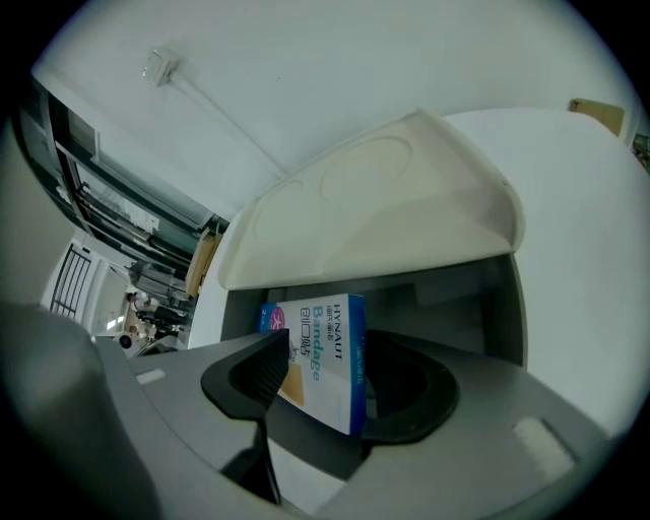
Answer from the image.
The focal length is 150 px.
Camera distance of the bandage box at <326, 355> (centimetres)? 8
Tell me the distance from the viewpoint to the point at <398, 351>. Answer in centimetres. 6
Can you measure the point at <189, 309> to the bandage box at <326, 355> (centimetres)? 312
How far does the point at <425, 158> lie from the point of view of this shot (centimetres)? 7
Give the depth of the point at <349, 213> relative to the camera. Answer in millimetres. 93
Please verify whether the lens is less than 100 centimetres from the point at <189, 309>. no
